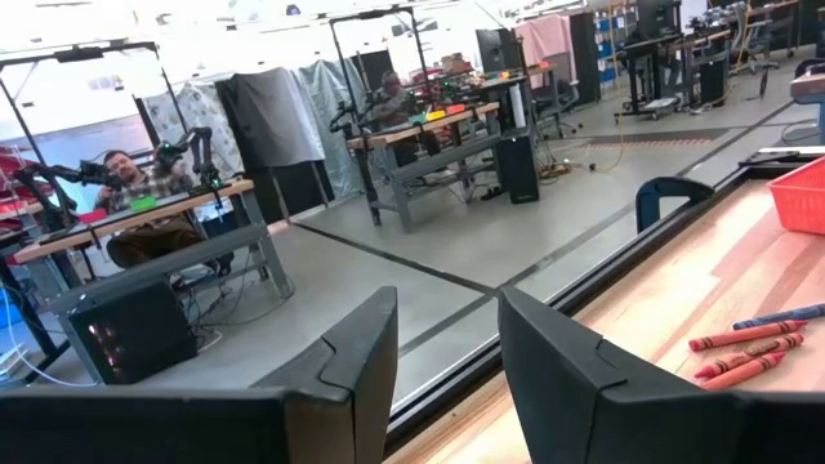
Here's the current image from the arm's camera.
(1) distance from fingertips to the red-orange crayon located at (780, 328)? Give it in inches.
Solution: Roughly 14.4 inches.
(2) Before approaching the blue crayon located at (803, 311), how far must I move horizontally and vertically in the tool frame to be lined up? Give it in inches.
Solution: The alignment correction needed for the blue crayon located at (803, 311) in the gripper's own frame is 12.3 inches right and 4.8 inches down.
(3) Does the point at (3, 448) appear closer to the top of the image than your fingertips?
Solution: No.
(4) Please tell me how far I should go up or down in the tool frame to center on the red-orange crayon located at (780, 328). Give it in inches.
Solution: For the arm to point straight at the red-orange crayon located at (780, 328), its up/down shift in the gripper's frame is 5.1 inches down.
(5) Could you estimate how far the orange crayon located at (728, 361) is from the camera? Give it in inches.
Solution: Approximately 12.3 inches.
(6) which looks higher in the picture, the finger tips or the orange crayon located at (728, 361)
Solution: The finger tips are higher in the picture.
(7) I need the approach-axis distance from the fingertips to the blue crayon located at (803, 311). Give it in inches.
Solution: The blue crayon located at (803, 311) is 8.1 inches ahead.
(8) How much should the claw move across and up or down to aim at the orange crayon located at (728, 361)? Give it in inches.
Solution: The offset is 8.9 inches right and 5.6 inches down.
